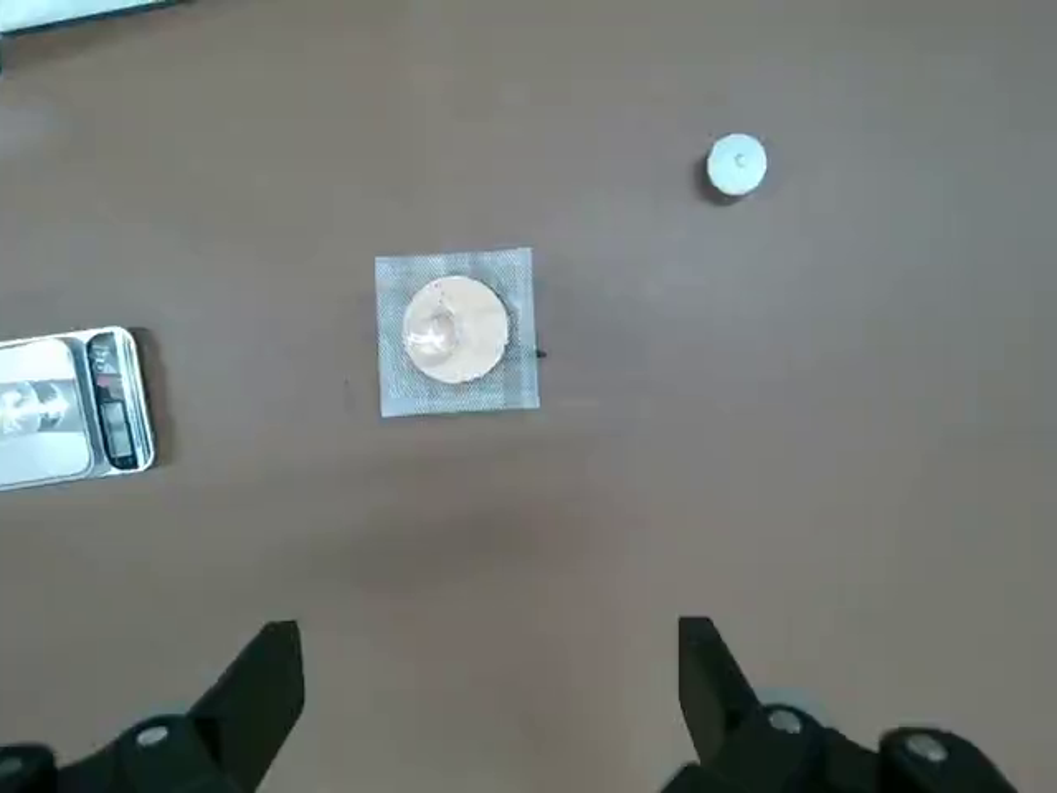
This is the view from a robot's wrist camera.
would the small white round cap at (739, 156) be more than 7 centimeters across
nope
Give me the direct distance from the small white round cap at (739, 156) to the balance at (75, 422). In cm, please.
around 68.6 centimeters
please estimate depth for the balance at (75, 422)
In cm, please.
around 63.2 centimeters
